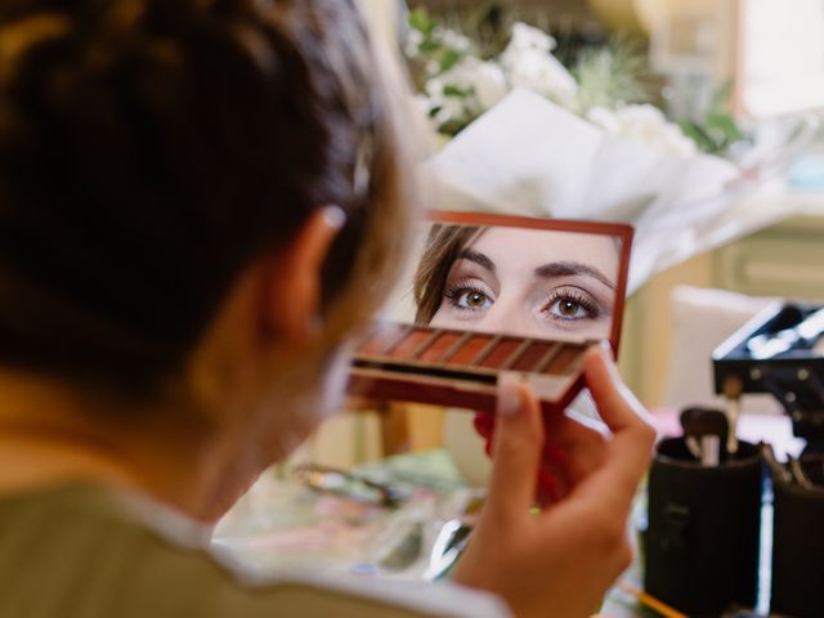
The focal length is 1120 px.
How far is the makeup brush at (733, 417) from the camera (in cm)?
106.6
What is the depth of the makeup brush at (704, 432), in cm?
109.7
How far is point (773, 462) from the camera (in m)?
1.060
